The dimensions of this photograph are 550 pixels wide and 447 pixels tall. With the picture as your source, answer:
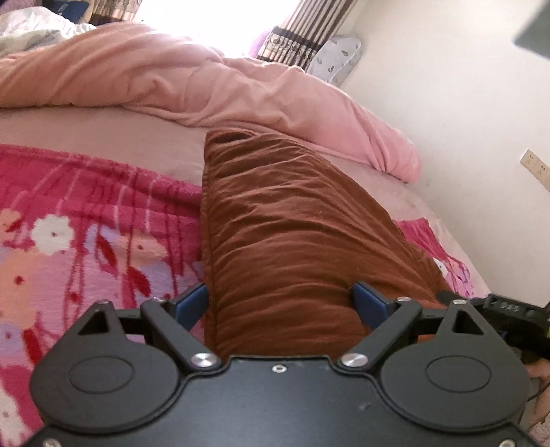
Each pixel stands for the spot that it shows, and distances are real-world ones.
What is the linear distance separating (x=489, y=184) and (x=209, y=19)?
2682 mm

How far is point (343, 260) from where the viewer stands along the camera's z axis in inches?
5.70

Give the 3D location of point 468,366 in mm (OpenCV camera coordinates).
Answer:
(50, 38, 47)

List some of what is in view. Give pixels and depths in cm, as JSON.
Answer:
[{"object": "rust-brown garment", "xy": [292, 234], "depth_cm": 14.9}, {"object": "plain pale-pink sheet", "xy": [103, 134], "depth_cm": 32.5}, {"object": "pink floral blanket", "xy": [86, 227], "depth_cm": 19.1}, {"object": "pink duvet", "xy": [213, 86], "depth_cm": 47.7}]

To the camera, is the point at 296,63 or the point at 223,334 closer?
the point at 223,334

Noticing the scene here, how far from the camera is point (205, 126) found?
472 mm

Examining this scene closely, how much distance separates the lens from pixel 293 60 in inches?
76.81

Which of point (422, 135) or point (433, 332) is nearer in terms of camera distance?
point (433, 332)

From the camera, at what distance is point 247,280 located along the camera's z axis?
0.441 feet

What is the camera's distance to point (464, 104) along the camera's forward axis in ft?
3.513

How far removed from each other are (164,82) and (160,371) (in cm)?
51.0

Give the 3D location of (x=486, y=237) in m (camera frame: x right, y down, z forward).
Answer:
(0.987, 0.064, 0.950)

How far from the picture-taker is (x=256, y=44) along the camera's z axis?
6.246ft

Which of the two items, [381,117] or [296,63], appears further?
[296,63]

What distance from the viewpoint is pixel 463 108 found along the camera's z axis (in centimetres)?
107.7

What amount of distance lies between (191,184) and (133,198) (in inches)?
3.13

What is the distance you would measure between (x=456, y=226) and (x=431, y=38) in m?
1.322

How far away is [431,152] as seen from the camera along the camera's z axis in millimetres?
1277
